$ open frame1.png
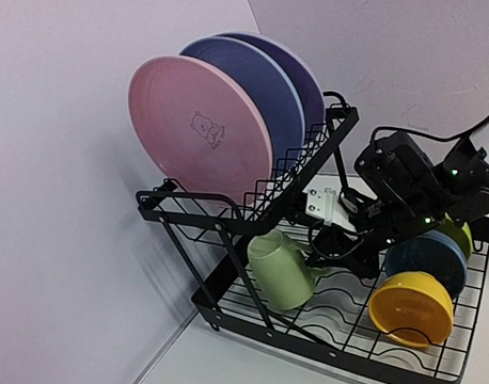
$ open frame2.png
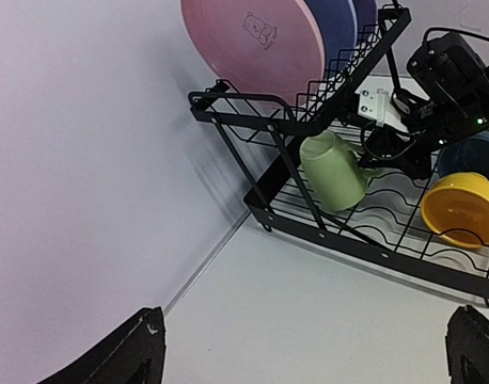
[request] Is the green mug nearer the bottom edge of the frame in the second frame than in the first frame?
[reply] no
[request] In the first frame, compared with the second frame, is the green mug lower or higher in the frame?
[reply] lower
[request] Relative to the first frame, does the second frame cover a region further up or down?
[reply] down
